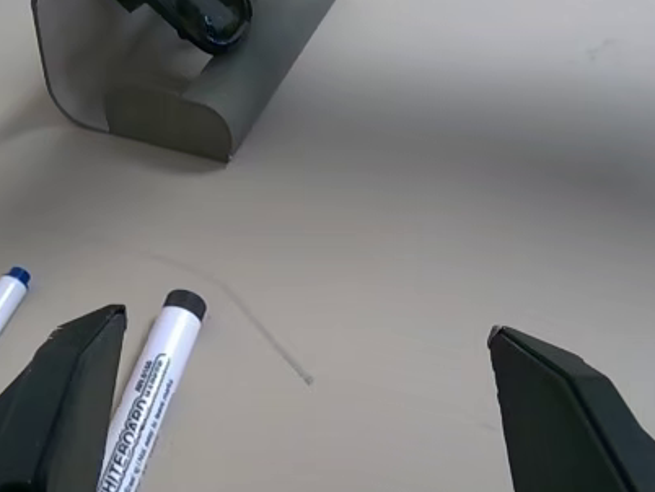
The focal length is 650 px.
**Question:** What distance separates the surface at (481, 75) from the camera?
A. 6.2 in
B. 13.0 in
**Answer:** B

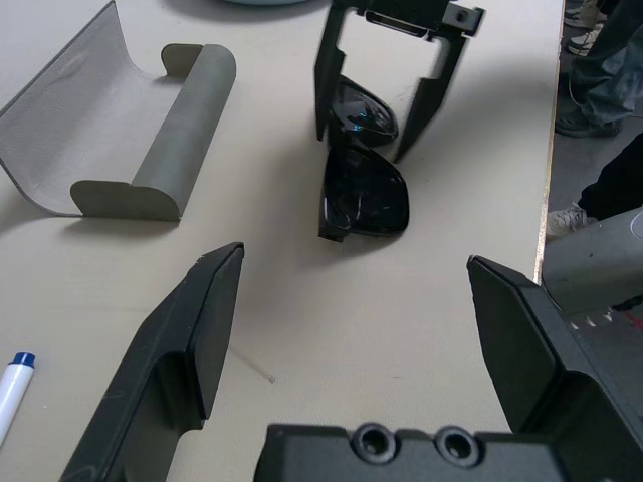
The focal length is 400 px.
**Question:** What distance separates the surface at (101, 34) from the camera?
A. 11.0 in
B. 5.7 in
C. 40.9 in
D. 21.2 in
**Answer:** A

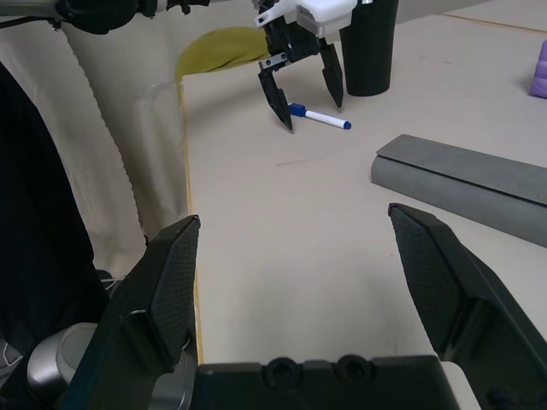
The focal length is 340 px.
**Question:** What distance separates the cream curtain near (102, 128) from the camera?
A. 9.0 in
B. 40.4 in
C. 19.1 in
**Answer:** B

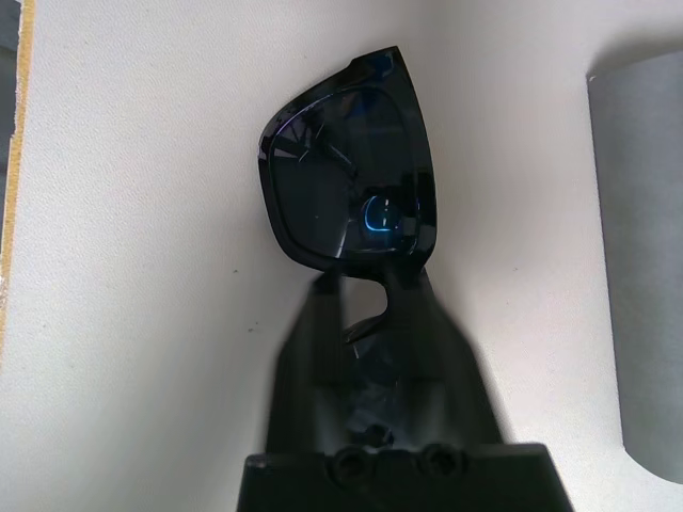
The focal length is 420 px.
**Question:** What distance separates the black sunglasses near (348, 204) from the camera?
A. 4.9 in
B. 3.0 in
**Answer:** A

